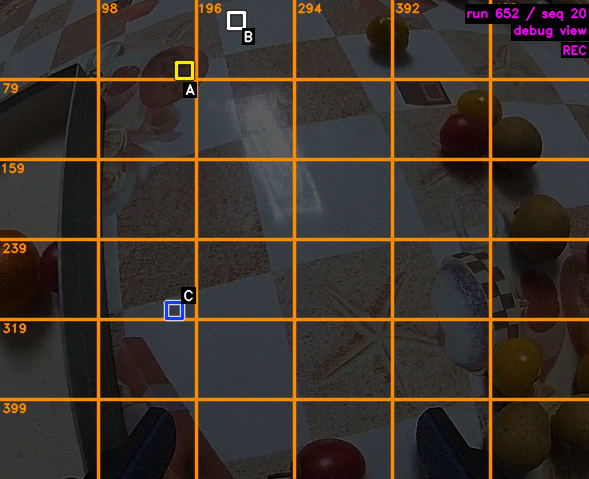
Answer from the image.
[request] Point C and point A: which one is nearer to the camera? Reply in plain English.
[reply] When point C and point A are compared by distance to the camera, the closer is point C.
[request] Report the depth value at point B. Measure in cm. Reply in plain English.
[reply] The depth at point B is 20.9 cm.
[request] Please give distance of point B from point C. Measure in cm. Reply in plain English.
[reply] The distance of point B from point C is about 18.2 cm.
